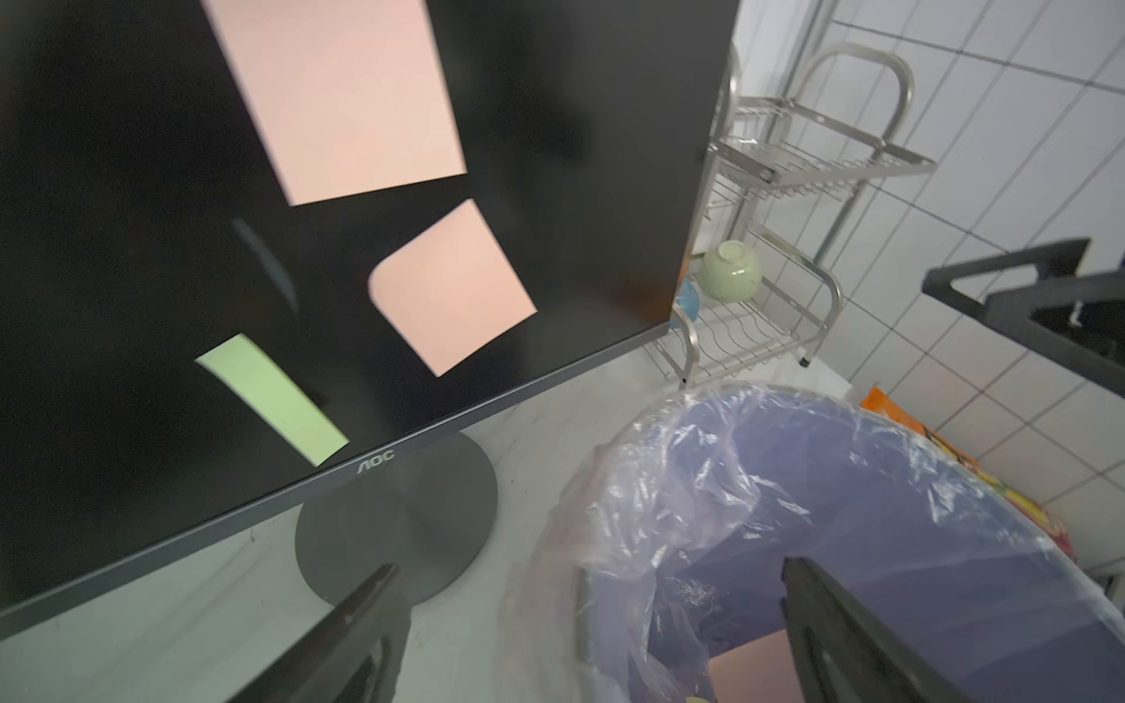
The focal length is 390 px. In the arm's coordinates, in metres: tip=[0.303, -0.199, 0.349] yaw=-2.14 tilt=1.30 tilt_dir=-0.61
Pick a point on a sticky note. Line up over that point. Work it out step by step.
Sticky note: at (236, 359)
Where the gripper would land: (542, 663)
Gap right in the picture ≈ -0.156 m
Gap up in the picture ≈ 0.102 m
Picture right, in the arm's axes = (cos(yaw), sin(yaw)) = (cos(-2.14), sin(-2.14)) = (-0.539, -0.842)
Picture up, in the arm's axes = (-sin(yaw), cos(yaw)) = (0.842, -0.539)
Move = gap right · picture right + gap up · picture up = -0.156 · (-0.539, -0.842) + 0.102 · (0.842, -0.539) = (0.170, 0.076) m
Goal = tip + move = (0.303, -0.199) + (0.170, 0.076) = (0.473, -0.123) m
Length of the move = √(0.170² + 0.076²) = 0.186 m
Already lined up (within 0.02 m)? 0.186 ≥ 0.02, so no
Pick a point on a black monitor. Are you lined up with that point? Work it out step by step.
Black monitor: at (146, 464)
Where the gripper would land: (542, 663)
Gap right in the picture ≈ -0.193 m
Gap up in the picture ≈ 0.069 m
Picture right, in the arm's axes = (cos(yaw), sin(yaw)) = (cos(-2.14), sin(-2.14)) = (-0.539, -0.842)
Picture up, in the arm's axes = (-sin(yaw), cos(yaw)) = (0.842, -0.539)
Move = gap right · picture right + gap up · picture up = -0.193 · (-0.539, -0.842) + 0.069 · (0.842, -0.539) = (0.162, 0.125) m
Goal = tip + move = (0.303, -0.199) + (0.162, 0.125) = (0.465, -0.074) m
Length of the move = √(0.162² + 0.125²) = 0.205 m
Lined up (within 0.02 m)? 0.205 ≥ 0.02, so no
